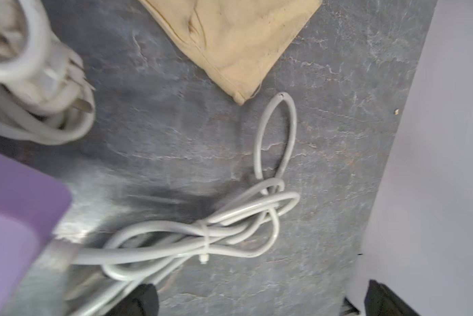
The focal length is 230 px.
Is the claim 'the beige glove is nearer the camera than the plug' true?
no
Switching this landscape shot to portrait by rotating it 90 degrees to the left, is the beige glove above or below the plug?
above
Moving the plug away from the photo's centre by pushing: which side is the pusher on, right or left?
right
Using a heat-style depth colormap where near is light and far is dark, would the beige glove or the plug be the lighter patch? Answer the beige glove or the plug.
the plug
